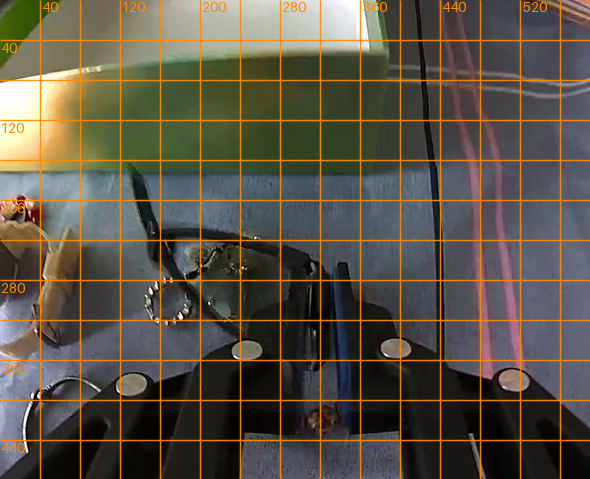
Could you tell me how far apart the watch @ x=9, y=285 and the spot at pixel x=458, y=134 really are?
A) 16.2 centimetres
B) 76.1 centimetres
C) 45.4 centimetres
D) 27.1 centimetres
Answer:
D
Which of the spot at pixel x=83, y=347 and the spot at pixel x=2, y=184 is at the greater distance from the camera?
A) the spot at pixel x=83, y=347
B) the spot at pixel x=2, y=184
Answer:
B
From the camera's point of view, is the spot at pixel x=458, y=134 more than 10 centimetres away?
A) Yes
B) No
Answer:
A
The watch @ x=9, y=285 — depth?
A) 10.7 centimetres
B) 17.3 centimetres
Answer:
B
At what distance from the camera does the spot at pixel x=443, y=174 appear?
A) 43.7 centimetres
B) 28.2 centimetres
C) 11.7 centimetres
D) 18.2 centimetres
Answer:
D
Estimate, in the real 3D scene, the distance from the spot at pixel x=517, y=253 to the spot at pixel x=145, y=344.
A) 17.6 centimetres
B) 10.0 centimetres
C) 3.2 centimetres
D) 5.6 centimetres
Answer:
A
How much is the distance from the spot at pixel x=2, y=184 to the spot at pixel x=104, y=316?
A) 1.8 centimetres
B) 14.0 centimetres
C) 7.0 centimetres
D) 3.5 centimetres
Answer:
B
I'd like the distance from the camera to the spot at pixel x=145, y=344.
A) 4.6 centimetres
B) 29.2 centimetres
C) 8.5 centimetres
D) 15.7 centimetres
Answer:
D
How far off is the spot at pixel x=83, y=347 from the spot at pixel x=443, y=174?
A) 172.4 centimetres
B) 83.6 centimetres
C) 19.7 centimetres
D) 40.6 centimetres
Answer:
C
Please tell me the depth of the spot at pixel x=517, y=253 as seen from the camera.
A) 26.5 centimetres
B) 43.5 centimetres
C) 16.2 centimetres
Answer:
C
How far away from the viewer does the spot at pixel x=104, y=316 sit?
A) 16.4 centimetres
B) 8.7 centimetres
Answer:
A
